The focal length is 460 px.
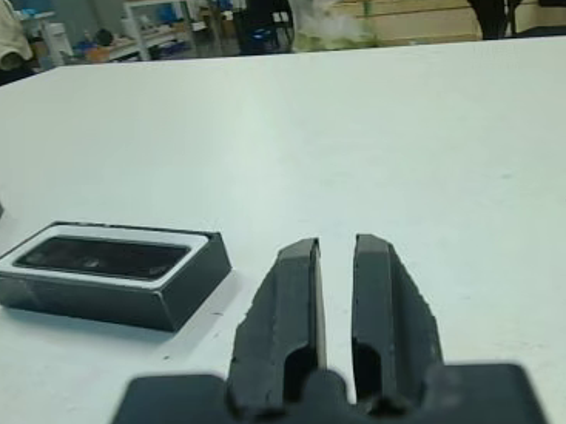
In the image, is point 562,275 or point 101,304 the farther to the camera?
point 101,304

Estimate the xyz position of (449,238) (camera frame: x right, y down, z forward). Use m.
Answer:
(0.084, 0.013, 0.223)

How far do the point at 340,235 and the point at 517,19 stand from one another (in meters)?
2.617

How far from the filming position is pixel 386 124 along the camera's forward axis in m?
0.392

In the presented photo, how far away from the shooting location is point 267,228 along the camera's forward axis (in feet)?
0.876

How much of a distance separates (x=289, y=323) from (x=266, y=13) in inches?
168.26

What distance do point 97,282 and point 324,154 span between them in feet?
0.652

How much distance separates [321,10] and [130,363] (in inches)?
110.32

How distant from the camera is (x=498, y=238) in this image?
0.214 m

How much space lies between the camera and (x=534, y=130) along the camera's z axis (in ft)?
1.057

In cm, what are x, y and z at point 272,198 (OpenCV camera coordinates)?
(-0.7, -0.9, 30.2)

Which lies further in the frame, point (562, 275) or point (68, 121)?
point (68, 121)

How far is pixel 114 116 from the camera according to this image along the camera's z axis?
0.575m

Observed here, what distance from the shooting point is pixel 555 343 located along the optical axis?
0.150m

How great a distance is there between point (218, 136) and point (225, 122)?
0.128 feet

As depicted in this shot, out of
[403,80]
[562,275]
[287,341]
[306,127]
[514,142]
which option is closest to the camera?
[287,341]

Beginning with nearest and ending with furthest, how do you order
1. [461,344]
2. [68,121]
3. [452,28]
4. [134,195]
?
[461,344], [134,195], [68,121], [452,28]

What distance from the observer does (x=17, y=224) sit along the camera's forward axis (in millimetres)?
337

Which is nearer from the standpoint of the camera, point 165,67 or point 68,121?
point 68,121

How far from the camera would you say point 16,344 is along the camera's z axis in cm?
21.4

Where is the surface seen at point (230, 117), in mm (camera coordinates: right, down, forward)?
(-52, -94, 489)

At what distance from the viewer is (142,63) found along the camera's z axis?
0.865 meters

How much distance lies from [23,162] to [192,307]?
33.7cm
